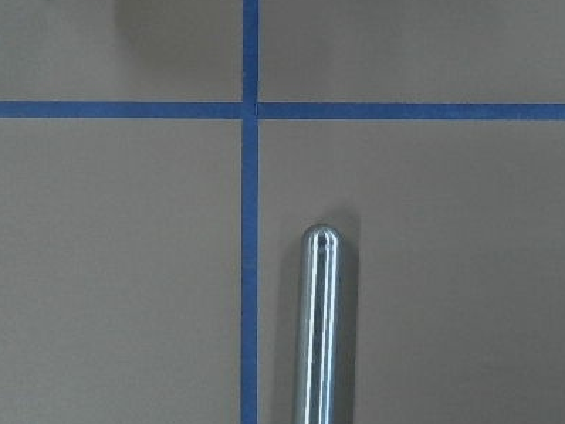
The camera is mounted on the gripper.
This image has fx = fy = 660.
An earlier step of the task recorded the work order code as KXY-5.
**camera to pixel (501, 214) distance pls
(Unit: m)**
0.385 metres

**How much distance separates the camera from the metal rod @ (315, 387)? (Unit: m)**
0.374 metres

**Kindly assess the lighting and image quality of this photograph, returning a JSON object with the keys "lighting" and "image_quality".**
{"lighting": "dim and fairly even, with soft shadows", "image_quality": "slightly grainy but clear enough to distinguish the main features"}

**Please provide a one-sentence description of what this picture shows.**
A shiny, round-tipped metallic rod extends from the bottom edge over a plain grey-brown surface on which blue strips form a cross.

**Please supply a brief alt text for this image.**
Metallic rod beside crossed blue strips

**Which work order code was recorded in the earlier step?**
KXY-5

